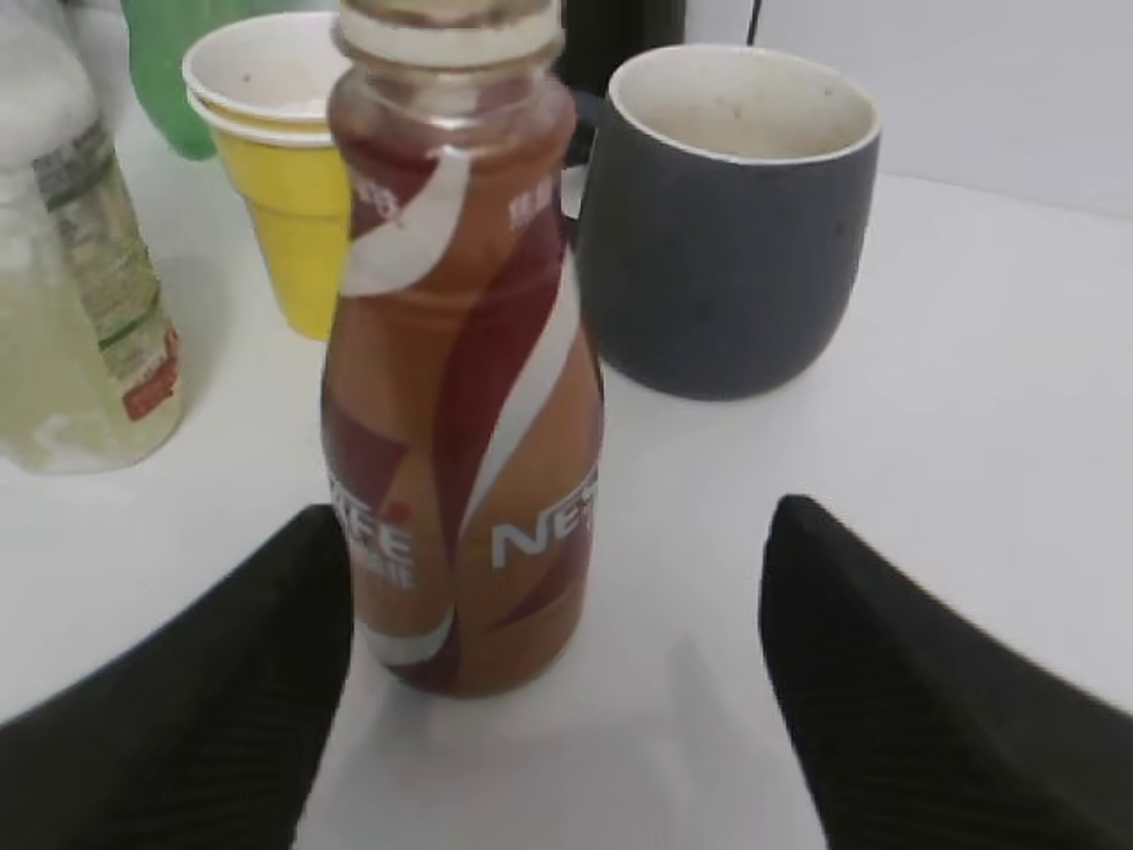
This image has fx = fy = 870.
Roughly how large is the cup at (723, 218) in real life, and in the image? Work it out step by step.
Physical span ≈ 11.2 cm
Endpoints: (688, 395), (757, 50)
Apparent span = sqrt((757 - 688)^2 + (395 - 50)^2) = 352 px
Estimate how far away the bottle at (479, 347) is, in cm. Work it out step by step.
Physical span ≈ 4.5 cm
Endpoints: (330, 347), (590, 347)
Apparent span = 590 - 330 = 260 px
Depth = focal length * physical span / apparent span = 870 * 4.5 / 260 = 15.1 cm
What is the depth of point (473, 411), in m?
0.142
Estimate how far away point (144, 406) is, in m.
0.235
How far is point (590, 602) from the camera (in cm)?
21.9
